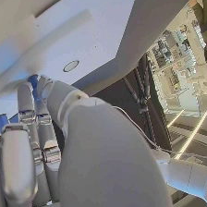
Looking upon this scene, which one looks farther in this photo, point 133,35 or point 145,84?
point 145,84

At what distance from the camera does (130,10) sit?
0.410ft

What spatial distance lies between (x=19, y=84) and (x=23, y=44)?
5.5 cm

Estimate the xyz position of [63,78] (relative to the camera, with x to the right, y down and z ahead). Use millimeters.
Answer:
(-58, -31, 176)

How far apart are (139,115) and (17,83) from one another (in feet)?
2.279

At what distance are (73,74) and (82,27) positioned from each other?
0.097m

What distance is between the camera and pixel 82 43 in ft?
0.422

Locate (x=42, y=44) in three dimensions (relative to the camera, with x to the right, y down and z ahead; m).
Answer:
(-0.045, -0.038, 0.084)

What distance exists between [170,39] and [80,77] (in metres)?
3.637

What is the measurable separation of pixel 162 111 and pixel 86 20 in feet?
5.368

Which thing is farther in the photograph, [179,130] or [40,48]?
[179,130]

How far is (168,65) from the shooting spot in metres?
3.275

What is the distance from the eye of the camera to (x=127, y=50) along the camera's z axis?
0.260 meters

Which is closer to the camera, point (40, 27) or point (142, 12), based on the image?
point (40, 27)

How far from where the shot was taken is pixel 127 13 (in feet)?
0.414

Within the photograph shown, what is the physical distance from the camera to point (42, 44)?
8.5cm

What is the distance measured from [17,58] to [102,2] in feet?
0.243

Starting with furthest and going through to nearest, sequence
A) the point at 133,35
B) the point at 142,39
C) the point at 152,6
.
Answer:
the point at 142,39 → the point at 133,35 → the point at 152,6

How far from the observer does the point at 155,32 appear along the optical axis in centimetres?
25.4

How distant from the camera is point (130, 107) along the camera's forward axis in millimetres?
725

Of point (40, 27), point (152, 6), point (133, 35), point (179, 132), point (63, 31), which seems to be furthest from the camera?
point (179, 132)

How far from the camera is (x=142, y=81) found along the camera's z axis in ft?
2.388

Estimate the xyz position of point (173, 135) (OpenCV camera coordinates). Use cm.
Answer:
(248.4, 79.6, 407.7)
